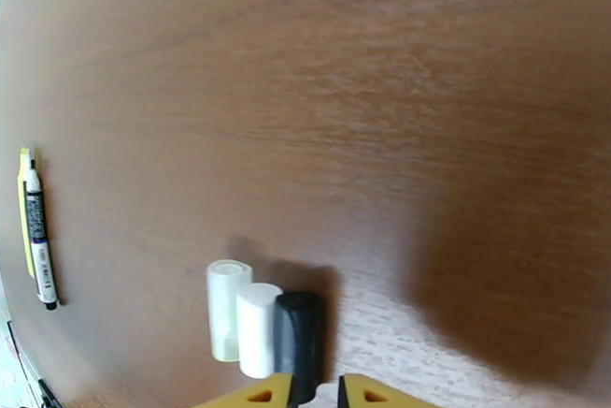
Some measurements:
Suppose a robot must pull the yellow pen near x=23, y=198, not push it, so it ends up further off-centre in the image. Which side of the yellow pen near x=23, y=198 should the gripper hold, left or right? left
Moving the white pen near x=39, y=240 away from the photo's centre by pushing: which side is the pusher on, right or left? right
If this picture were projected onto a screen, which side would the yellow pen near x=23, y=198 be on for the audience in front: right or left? left
